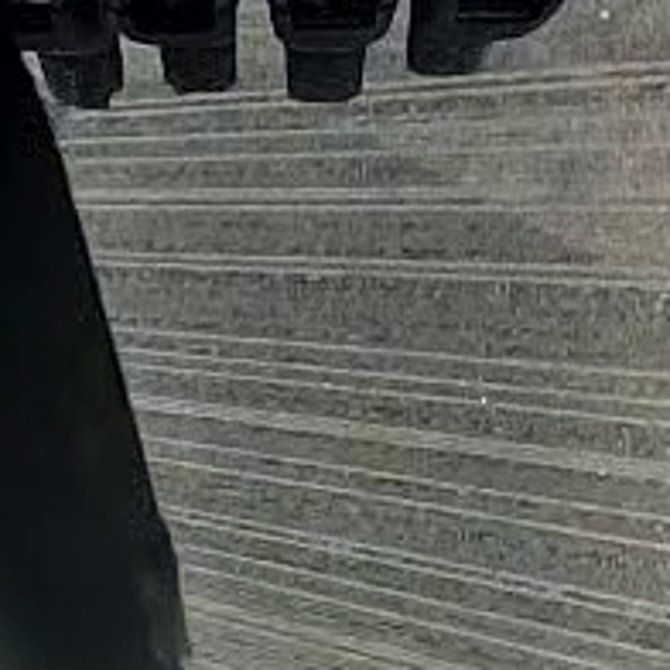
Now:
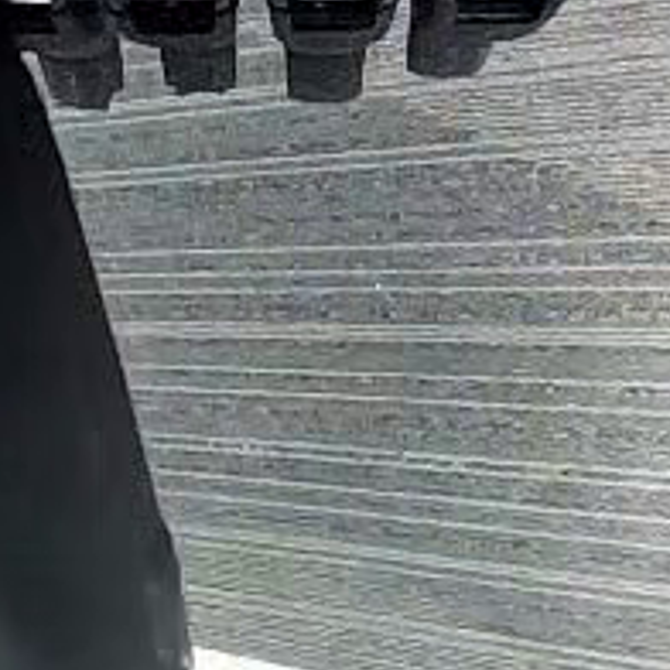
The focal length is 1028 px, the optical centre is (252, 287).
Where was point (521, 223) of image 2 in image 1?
[640, 354]
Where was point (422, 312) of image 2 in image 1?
[527, 432]
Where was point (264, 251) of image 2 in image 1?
[368, 351]
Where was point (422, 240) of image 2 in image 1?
[533, 359]
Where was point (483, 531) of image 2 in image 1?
[577, 664]
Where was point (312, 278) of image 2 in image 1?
[415, 384]
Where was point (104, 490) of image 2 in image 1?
on the gripper
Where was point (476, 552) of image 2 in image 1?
out of view
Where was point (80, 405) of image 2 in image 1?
on the gripper
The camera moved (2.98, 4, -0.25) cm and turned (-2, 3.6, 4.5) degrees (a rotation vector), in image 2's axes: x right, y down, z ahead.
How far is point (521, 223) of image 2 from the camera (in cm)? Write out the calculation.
Match in image 1: (640, 354)
Lens distortion: small
Without the rotation = (640, 354) rotated by (2, -3.6, -4.5) degrees = (570, 290)
Disparity in y = 290 − 223 = 67 px
Pixels from centre = 290 − 287 = 3 px
Depth = (focal length × move down − pixels from centre × move ahead) ÷ disparity = (1028 × 4 − 3 × (-0.25)) ÷ 67 = (4112 − (-0.75)) ÷ 67 = 4112.75 ÷ 67 = 61.4 cm
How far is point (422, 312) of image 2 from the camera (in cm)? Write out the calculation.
Match in image 1: (527, 432)
Lens distortion: small
Without the rotation = (527, 432) rotated by (2, -3.6, -4.5) degrees = (467, 375)
Disparity in y = 375 − 312 = 63 px
Pixels from centre = 375 − 287 = 88 px
Depth = (focal length × move down − pixels from centre × move ahead) ÷ disparity = (1028 × 4 − 88 × (-0.25)) ÷ 63 = (4112 − (-22)) ÷ 63 = 4134 ÷ 63 = 65.6 cm
